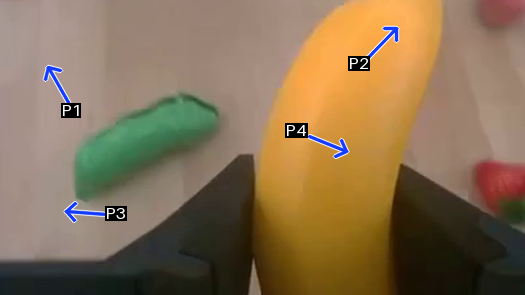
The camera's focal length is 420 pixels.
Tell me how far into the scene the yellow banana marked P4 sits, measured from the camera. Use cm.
8.0 centimeters.
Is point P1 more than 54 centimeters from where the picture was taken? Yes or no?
No.
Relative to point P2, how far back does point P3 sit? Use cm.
18.5 centimeters.
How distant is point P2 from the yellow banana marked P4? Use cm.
2.7 centimeters.
